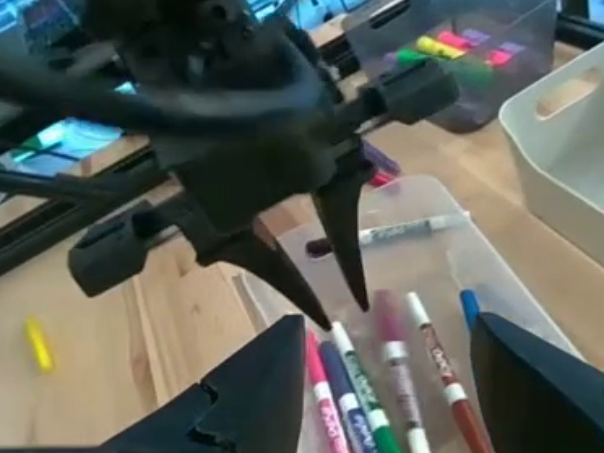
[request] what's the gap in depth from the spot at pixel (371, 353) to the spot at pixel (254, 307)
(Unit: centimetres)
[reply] 7.7
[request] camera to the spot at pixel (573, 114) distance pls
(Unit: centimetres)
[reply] 37.8
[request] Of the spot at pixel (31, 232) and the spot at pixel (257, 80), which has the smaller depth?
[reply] spot at pixel (257, 80)
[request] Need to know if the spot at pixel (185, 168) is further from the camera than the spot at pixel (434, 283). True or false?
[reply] False
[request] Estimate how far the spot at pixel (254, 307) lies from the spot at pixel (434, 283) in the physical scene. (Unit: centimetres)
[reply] 14.7
